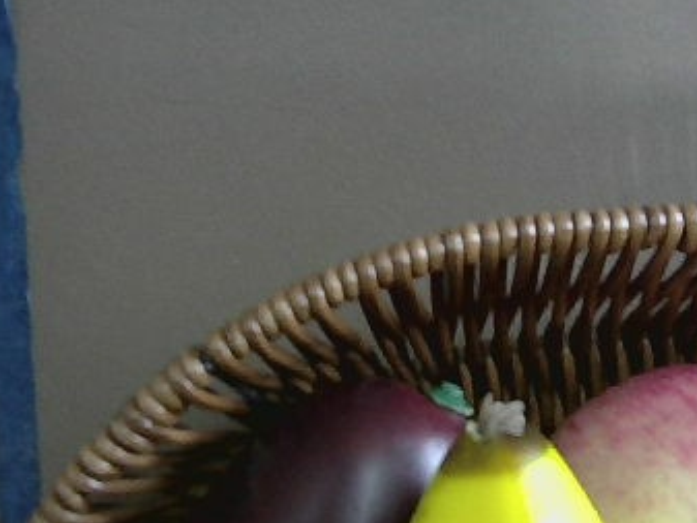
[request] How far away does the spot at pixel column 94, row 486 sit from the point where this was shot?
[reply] Around 17.0 cm
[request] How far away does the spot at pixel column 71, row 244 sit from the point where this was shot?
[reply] Around 20.6 cm
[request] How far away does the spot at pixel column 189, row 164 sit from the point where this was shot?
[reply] Around 20.6 cm
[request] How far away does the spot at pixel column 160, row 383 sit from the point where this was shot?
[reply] Around 16.8 cm
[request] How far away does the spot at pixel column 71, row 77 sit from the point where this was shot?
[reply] Around 20.1 cm
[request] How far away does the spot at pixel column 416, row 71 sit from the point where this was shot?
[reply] Around 20.6 cm
